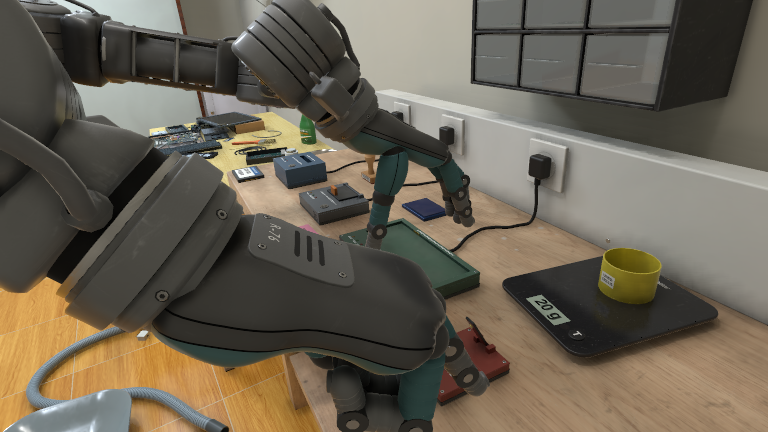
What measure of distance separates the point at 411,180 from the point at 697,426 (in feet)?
2.510

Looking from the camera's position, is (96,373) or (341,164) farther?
(96,373)

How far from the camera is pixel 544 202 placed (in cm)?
81.4

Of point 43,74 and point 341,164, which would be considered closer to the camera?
point 43,74

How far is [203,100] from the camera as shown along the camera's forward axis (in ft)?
10.682

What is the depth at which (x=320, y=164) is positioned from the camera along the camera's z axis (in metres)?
1.082

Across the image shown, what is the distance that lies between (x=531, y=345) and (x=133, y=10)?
329.5 cm

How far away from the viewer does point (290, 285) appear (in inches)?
5.75

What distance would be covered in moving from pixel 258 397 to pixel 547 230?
1.288 meters

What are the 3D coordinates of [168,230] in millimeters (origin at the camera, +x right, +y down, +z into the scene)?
(-62, 4, 124)

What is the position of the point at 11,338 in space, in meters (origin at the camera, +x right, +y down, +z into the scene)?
(-1.735, 0.571, 2.001)

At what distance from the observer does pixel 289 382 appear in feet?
4.865

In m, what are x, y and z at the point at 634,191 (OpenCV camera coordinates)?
(0.376, -0.037, 0.645)

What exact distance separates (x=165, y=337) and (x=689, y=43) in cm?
66.8

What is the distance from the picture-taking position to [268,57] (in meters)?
0.335

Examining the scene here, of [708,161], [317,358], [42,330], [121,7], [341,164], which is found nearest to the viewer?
[317,358]

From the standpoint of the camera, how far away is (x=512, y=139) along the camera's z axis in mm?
850

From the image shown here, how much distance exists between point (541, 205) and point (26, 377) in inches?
83.34

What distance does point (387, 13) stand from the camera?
4.709 ft

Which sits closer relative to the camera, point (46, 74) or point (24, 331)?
point (46, 74)

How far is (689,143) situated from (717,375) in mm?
390

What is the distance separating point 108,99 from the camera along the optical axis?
9.556 feet

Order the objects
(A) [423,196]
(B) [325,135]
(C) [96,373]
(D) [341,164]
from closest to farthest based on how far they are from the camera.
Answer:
(B) [325,135], (A) [423,196], (D) [341,164], (C) [96,373]
